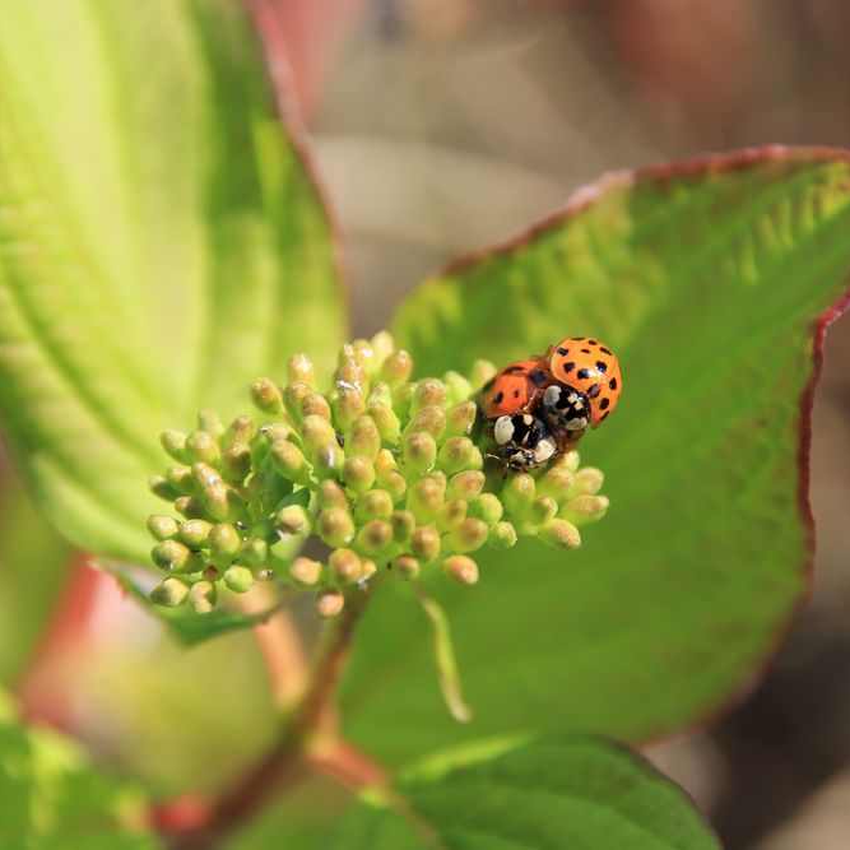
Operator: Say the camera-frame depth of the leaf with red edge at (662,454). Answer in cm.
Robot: 14.0 cm.
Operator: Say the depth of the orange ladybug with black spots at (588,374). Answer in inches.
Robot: 5.2 in.
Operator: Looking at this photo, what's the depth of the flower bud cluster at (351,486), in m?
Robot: 0.123 m.
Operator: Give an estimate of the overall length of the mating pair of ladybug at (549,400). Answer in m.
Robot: 0.010 m.
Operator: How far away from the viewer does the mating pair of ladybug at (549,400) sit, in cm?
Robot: 12.7 cm.
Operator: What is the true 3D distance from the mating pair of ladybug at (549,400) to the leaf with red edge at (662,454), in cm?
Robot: 1.6 cm.
